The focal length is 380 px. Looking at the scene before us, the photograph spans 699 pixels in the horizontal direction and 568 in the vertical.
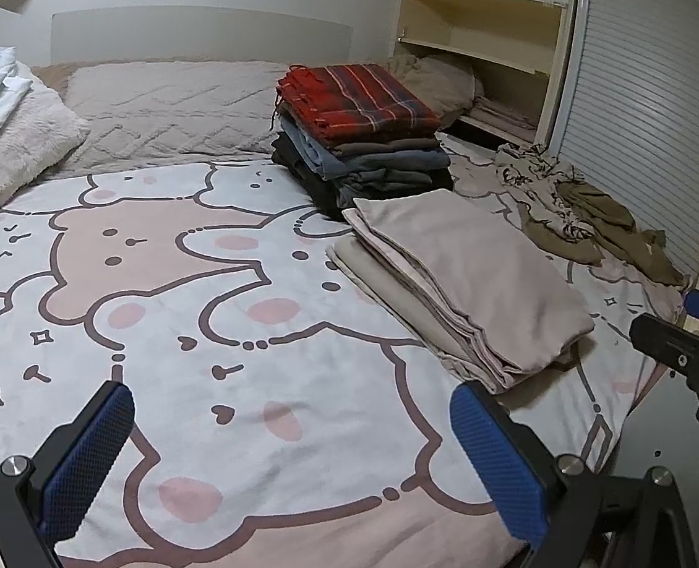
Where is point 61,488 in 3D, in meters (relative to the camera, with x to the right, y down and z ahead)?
(-0.060, 0.046, 0.056)

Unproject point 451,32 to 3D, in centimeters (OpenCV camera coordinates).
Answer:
(56.0, -122.7, 155.0)

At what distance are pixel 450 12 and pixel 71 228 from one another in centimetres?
184.3

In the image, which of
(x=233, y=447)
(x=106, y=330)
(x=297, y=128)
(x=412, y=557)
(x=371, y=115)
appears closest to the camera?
(x=412, y=557)

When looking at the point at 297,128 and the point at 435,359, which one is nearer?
the point at 435,359

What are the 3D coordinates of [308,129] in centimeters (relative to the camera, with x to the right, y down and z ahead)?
(-6.7, -27.5, 64.0)

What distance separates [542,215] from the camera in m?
0.836

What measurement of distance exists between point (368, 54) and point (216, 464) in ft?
5.401

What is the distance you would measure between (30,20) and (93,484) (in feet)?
4.568

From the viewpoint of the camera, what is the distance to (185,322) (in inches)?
15.51

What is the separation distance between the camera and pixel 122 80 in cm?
74.7

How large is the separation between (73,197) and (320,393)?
0.605 m

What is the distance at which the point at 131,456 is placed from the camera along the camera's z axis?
0.248 m

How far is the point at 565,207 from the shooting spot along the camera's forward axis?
0.891 m

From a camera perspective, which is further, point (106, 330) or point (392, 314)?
point (392, 314)

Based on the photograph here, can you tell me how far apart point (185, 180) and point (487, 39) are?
1.523 m

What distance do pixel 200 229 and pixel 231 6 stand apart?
101.6 centimetres

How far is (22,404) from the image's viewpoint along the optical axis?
24.5 cm

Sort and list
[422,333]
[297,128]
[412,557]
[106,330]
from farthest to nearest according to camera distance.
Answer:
[297,128], [422,333], [106,330], [412,557]

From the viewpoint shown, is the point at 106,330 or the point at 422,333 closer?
the point at 106,330

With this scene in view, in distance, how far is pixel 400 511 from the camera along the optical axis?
0.853 feet

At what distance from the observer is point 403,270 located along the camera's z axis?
18.29 inches

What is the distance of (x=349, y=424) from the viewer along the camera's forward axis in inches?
12.87
